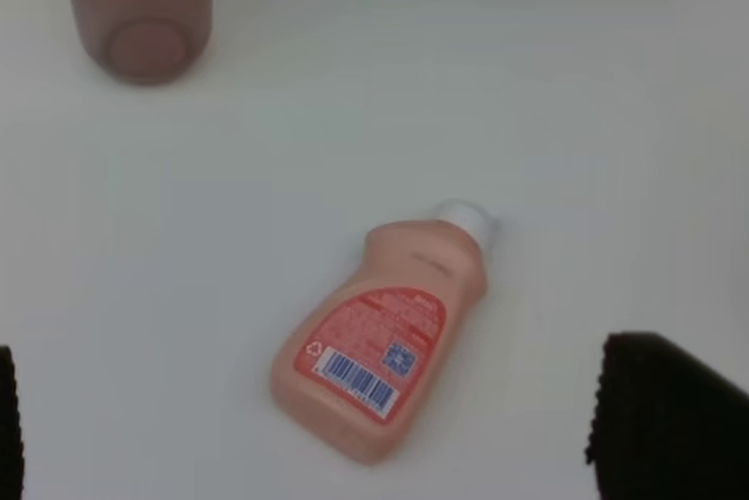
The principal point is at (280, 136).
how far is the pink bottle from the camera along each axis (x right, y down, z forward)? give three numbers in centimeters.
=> 2.9, 8.6, 35.5
